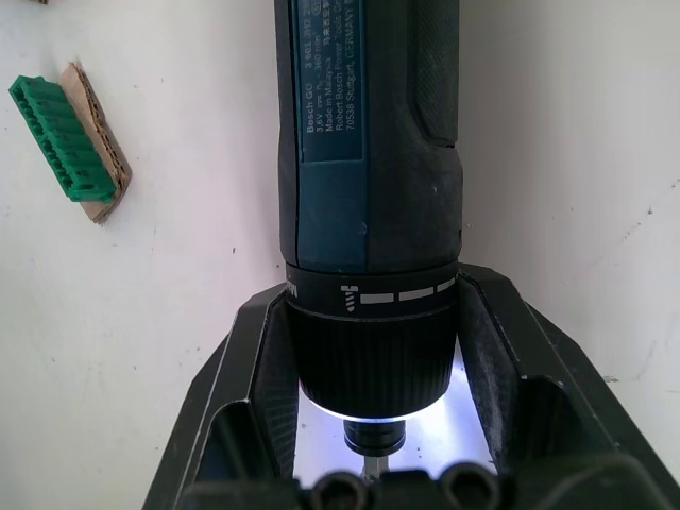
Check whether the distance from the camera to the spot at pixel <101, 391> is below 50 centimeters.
yes
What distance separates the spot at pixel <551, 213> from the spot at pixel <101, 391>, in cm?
approx. 20.2 centimeters
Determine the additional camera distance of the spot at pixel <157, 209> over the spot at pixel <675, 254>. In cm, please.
approx. 6.4 centimeters
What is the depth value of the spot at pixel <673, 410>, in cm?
approx. 10.3 centimeters
